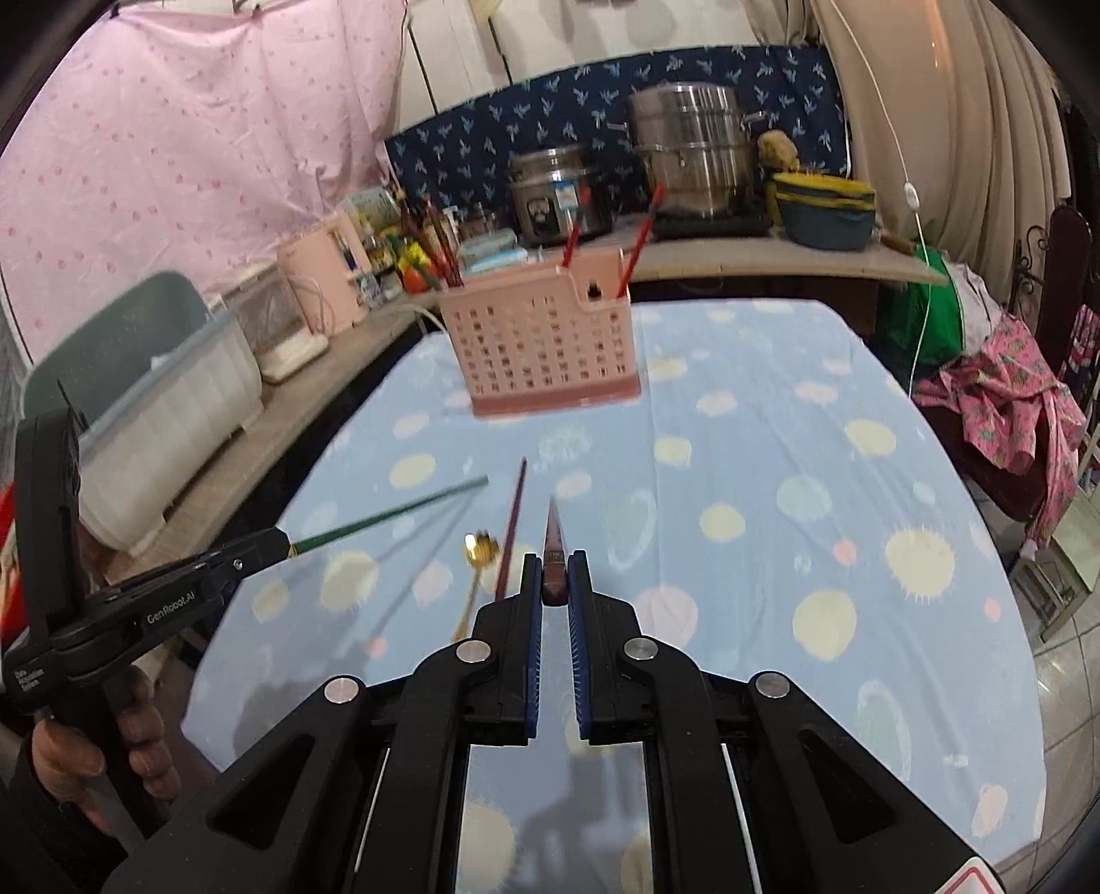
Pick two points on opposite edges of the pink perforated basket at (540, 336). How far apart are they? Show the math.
Real span ≈ 18.1 cm
Opposite edges: (453, 346), (631, 320)
Span in pixels = √((631 - 453)² + (346 - 320)²) = 180 px
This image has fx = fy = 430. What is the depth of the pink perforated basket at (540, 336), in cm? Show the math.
Distance from the camera = focal length · real span / span in pixels = 430 · 18.1 / 180 = 43.2 cm
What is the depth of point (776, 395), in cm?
38.6
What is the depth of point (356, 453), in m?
0.476
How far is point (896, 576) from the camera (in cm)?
21.4
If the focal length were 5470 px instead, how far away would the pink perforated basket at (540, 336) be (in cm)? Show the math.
Distance from the camera = focal length · real span / span in pixels = 5470 · 18.1 / 180 = 550.0 cm
